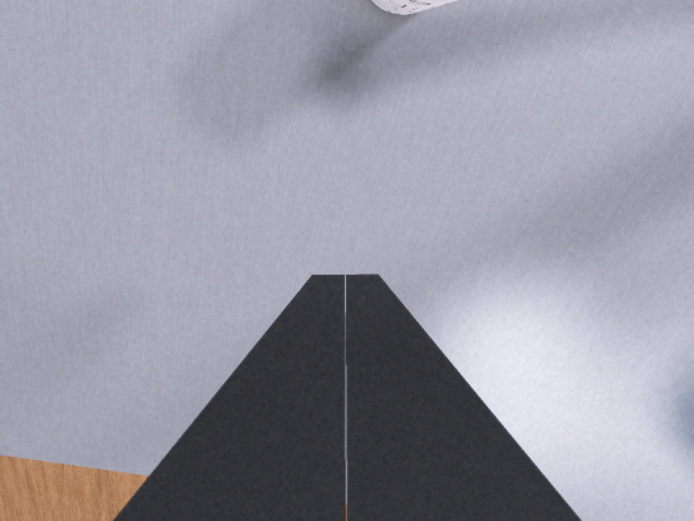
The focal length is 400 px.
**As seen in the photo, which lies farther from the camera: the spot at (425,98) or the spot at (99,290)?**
spot at (99,290)

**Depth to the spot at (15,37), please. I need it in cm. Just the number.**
23.1

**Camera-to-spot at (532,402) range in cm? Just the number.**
38.2

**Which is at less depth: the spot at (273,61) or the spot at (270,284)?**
spot at (273,61)

